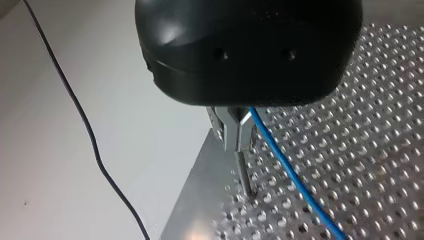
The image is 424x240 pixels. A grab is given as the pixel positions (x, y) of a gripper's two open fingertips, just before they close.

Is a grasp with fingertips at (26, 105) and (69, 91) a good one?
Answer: No

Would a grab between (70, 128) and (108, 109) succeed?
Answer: Yes

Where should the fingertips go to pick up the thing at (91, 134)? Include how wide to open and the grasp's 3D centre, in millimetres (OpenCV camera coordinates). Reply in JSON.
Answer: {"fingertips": [[74, 116], [97, 105]], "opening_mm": 28, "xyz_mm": [-148, -22, 349]}

